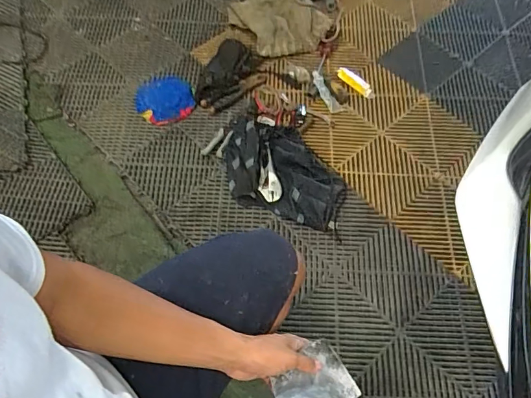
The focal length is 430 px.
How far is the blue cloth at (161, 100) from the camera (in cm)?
119.4
